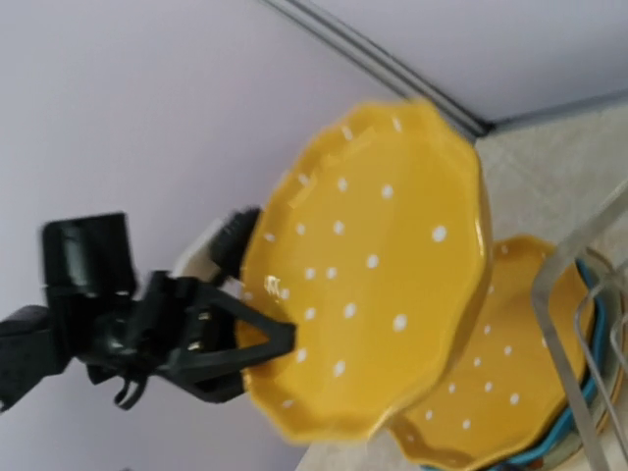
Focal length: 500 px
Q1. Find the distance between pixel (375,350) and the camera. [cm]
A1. 26.0 centimetres

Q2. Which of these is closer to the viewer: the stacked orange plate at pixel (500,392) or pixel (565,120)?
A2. the stacked orange plate at pixel (500,392)

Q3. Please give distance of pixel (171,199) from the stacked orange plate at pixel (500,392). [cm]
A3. 44.7 centimetres

